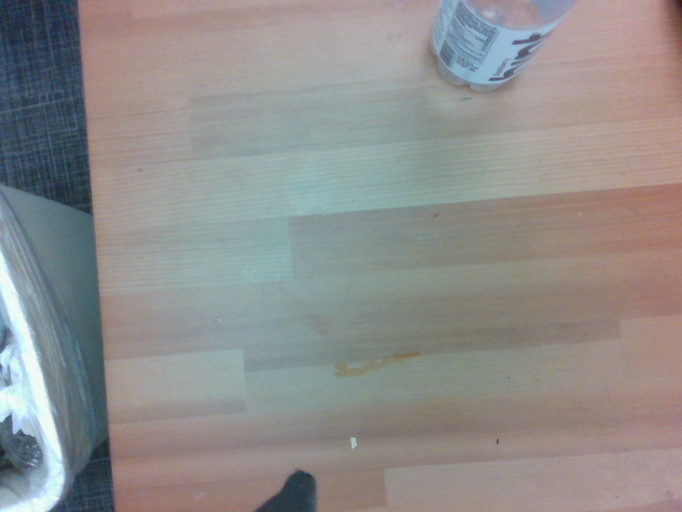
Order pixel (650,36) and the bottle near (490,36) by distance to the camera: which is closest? The bottle near (490,36)
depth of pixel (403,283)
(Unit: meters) ~0.448 meters
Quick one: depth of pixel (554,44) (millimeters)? ~449 millimeters
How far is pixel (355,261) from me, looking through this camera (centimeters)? ~44.9 centimeters
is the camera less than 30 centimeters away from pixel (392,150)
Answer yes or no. No
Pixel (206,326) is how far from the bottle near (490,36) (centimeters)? ~26.2 centimeters
